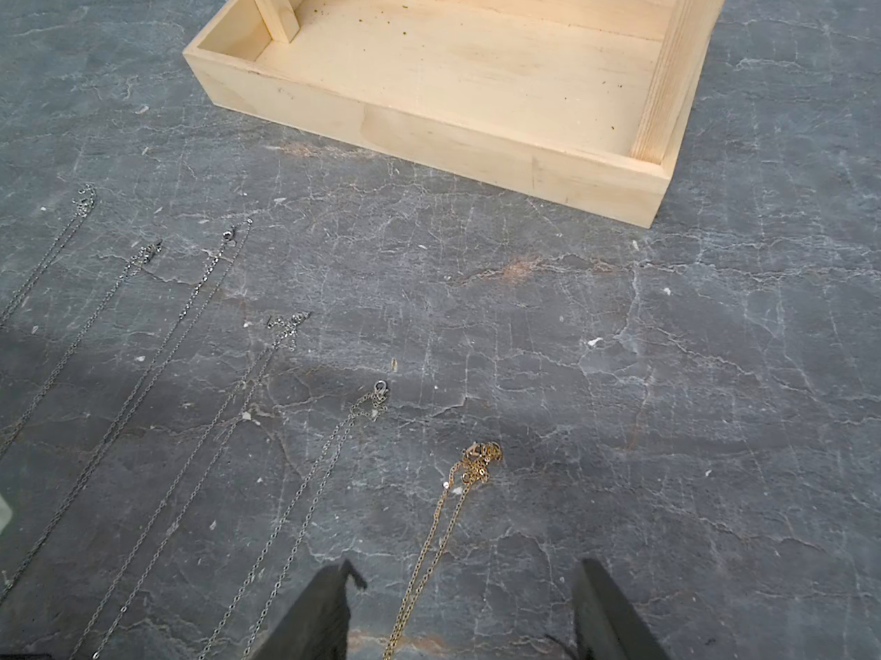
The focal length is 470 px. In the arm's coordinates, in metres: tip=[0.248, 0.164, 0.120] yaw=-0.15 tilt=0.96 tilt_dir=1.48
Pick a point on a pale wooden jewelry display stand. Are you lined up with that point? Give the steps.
Pale wooden jewelry display stand: at (453, 74)
Going straight down, the gripper lands at: (484, 608)
Error right in the picture ≈ -0.015 m
Error up in the picture ≈ 0.303 m
Picture right, in the arm's axes = (cos(yaw), sin(yaw)) = (cos(-0.15), sin(-0.15)) = (0.989, -0.149)
Picture up, in the arm's axes = (-sin(yaw), cos(yaw)) = (0.149, 0.989)
Move = error right * picture right + error up * picture up = -0.015 * (0.989, -0.149) + 0.303 * (0.149, 0.989) = (0.030, 0.302) m
Goal = tip + move = (0.248, 0.164) + (0.030, 0.302) = (0.278, 0.466) m
Length of the move = sqrt(0.030^2 + 0.302^2) = 0.303 m
Lined up (within 0.02 m)? 0.303 >= 0.02, so no
